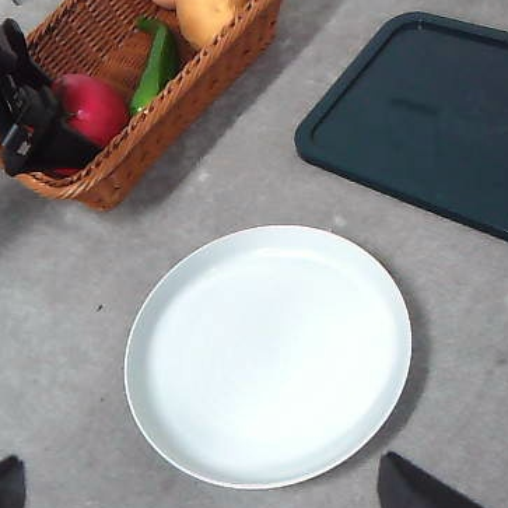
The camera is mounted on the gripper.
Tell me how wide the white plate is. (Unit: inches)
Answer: Around 7.2 in across.
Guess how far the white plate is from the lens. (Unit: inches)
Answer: I'd say 16.1 in.
